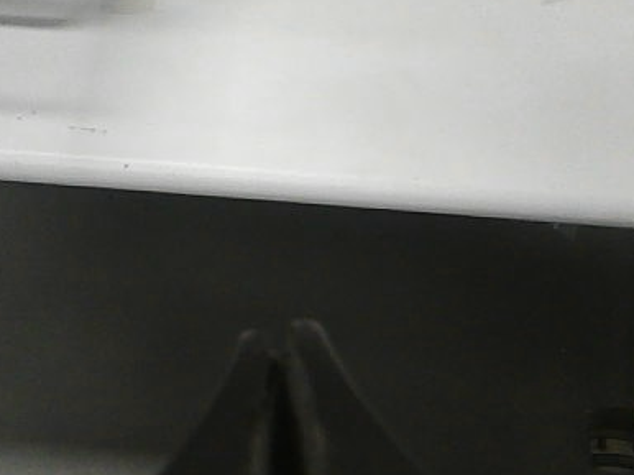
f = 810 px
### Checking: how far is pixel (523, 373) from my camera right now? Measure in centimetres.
Looks like 112.5 centimetres.

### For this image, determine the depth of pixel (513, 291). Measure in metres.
1.164 metres, roughly.

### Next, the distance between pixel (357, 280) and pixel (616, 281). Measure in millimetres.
Looks like 360 millimetres.

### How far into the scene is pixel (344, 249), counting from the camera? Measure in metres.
About 1.182 metres.

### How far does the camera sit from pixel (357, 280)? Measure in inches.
The depth is 46.0 inches.

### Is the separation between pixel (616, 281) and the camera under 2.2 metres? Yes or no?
Yes.

